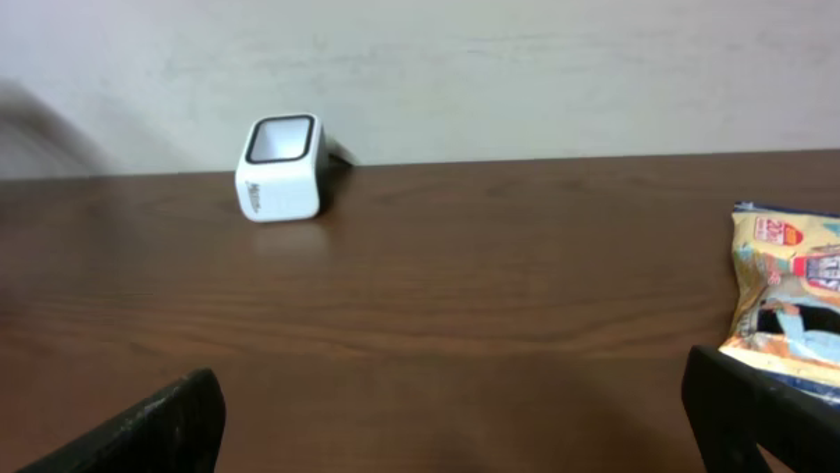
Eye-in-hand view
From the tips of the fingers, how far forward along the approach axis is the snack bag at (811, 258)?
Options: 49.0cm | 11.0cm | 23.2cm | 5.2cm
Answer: 23.2cm
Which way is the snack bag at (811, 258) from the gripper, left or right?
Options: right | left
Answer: right
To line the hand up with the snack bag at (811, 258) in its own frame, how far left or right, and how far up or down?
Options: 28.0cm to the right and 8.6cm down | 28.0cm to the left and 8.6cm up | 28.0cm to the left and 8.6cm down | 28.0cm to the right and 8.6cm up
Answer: 28.0cm to the right and 8.6cm down
